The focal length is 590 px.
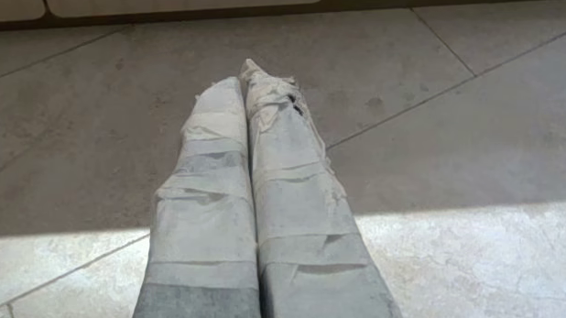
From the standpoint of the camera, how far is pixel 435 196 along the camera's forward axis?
81.4 centimetres

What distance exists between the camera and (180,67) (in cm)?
88.1

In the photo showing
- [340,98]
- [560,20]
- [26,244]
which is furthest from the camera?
[560,20]

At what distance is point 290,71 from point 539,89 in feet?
1.184

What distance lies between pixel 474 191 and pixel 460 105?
0.137m

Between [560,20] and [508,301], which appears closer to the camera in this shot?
[508,301]

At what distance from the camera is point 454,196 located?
817 millimetres

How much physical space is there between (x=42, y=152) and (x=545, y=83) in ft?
2.407

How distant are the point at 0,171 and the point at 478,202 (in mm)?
637

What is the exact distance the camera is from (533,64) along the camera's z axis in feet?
3.087

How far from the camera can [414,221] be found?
2.605 feet

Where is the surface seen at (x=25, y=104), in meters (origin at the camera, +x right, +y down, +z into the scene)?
(-0.376, -0.078, 0.822)

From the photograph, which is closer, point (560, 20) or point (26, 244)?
point (26, 244)

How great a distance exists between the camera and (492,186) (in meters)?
0.831

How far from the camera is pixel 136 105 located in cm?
84.1

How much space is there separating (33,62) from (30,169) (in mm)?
188

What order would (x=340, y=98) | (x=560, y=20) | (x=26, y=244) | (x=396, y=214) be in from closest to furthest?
1. (x=26, y=244)
2. (x=396, y=214)
3. (x=340, y=98)
4. (x=560, y=20)

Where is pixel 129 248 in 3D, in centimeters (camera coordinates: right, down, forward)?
(-19.3, 11.3, 73.5)

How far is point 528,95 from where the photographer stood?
91.0 centimetres

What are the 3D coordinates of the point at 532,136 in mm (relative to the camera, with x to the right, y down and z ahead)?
(341, -34, 876)

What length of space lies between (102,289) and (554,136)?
0.645 meters

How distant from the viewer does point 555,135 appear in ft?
2.894
